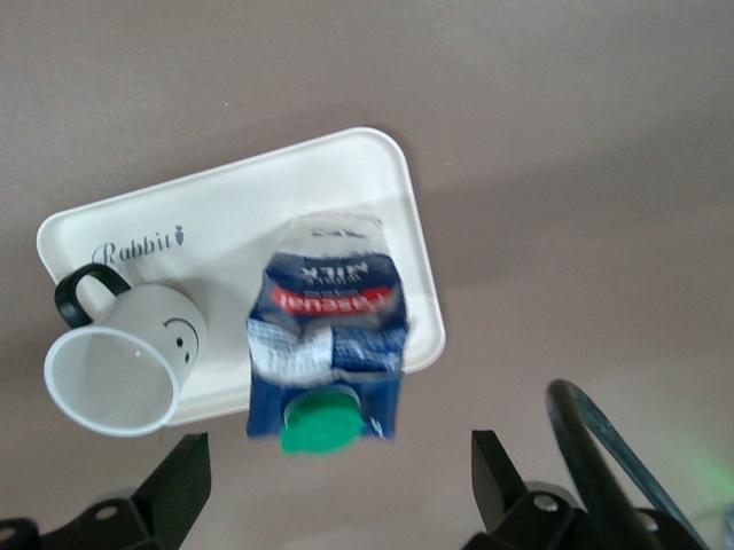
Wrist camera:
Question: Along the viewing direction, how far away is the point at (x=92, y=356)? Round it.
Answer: Approximately 0.35m.

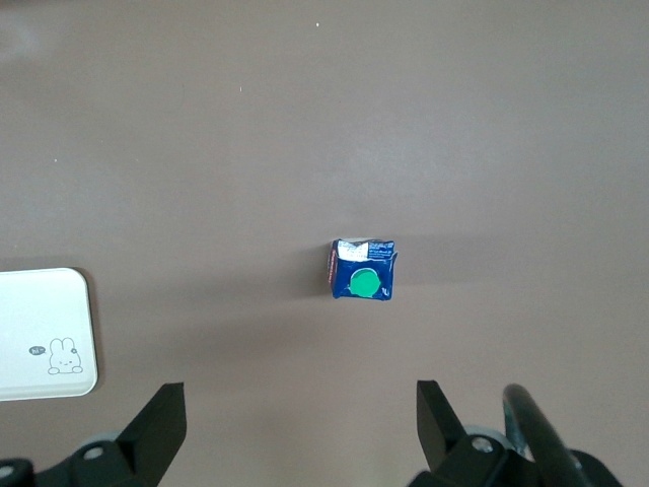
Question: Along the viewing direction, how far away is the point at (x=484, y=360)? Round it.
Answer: Approximately 0.66m.

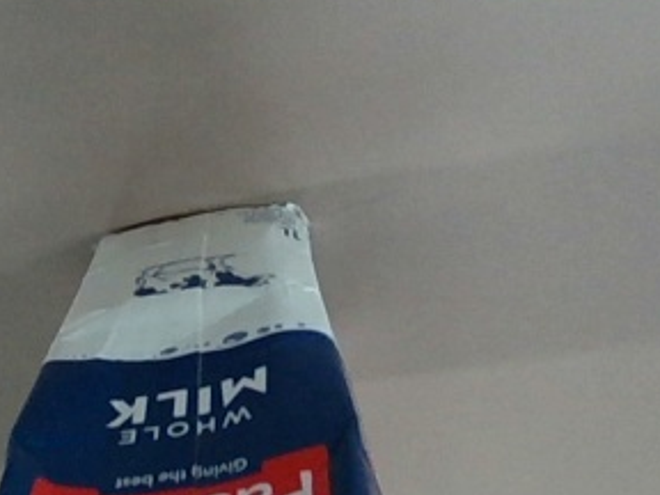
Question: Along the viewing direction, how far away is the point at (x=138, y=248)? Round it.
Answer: Approximately 0.28m.

